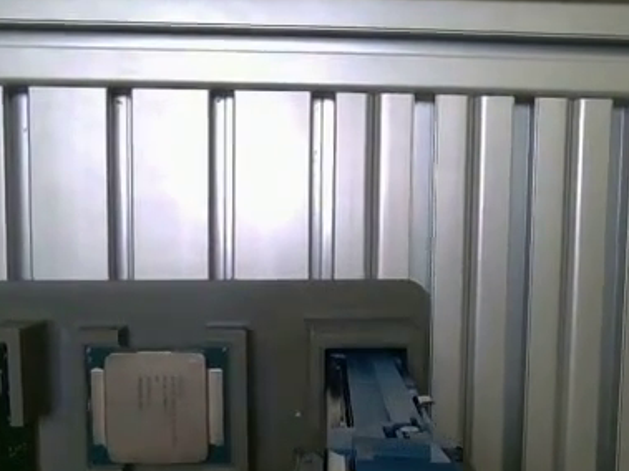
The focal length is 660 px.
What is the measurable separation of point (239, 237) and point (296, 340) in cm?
4.6

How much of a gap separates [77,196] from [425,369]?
6.01 inches

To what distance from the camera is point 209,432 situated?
0.240m

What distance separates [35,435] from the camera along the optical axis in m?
0.249

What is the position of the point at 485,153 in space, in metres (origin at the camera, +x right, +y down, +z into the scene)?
(0.068, -0.032, 0.263)

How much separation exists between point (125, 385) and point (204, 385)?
29 millimetres

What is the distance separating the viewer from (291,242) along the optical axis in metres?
0.261

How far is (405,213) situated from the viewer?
0.262 m

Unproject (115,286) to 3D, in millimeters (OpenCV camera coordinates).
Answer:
(-76, 20, 252)

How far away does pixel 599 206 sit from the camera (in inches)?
10.38

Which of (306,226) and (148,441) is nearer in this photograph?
(148,441)

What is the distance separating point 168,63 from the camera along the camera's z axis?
0.259 metres

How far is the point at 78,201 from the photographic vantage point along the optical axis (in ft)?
0.851

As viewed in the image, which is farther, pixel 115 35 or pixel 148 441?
pixel 115 35

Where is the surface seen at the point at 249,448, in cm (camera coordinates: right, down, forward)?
(-2.5, 8.4, 25.2)

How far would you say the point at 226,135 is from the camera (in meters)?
0.261

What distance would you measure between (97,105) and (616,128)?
206 millimetres

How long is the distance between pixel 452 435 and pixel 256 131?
146 millimetres

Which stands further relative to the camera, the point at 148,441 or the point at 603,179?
the point at 603,179

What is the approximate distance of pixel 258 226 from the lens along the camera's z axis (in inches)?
10.27
